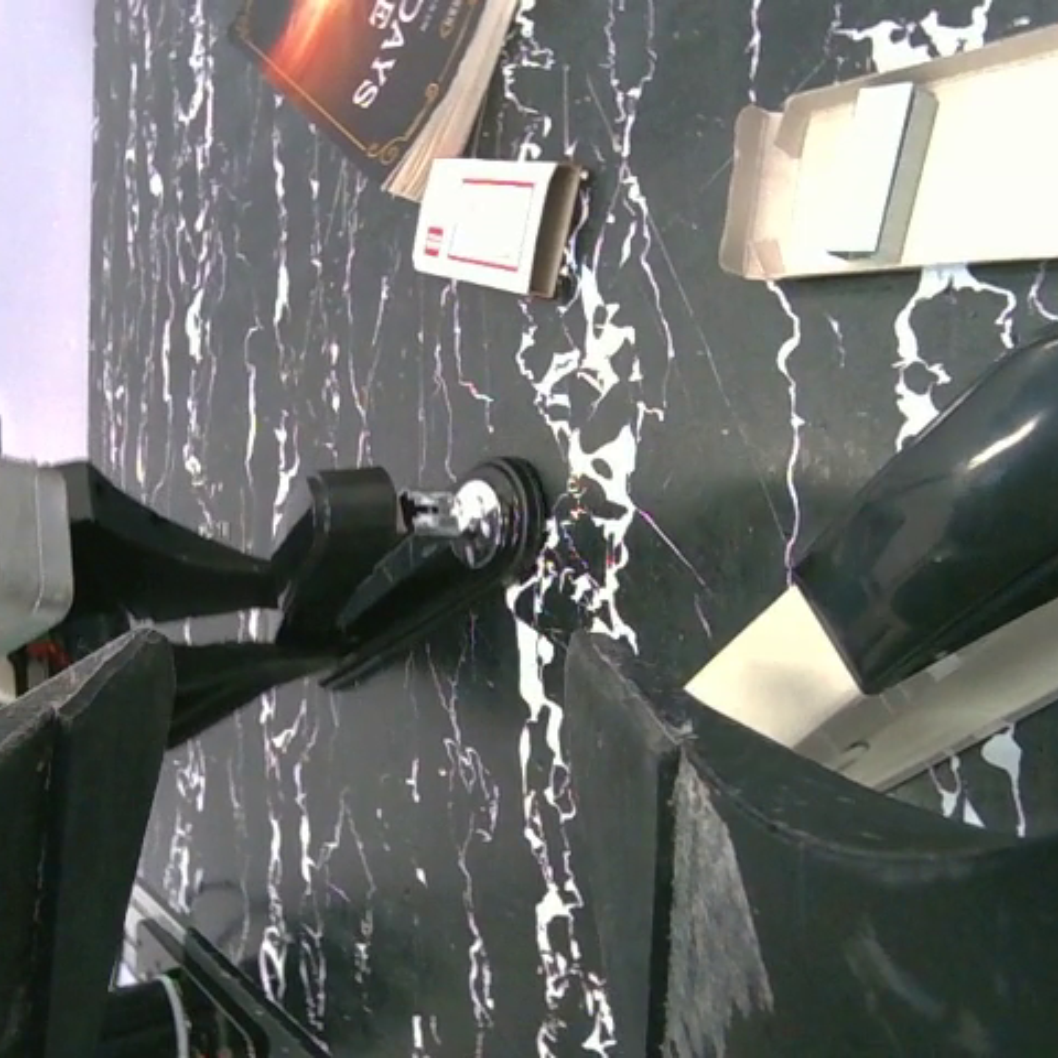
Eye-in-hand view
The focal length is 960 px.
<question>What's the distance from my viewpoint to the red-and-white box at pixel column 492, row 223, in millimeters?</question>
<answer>303 millimeters.</answer>
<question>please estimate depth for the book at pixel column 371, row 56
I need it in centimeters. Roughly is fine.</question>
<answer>36 centimeters.</answer>
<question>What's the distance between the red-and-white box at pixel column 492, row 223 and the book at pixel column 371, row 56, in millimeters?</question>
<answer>111 millimeters.</answer>
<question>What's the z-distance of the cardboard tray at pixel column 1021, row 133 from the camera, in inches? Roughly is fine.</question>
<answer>7 inches.</answer>
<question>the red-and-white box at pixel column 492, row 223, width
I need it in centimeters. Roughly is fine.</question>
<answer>4 centimeters.</answer>
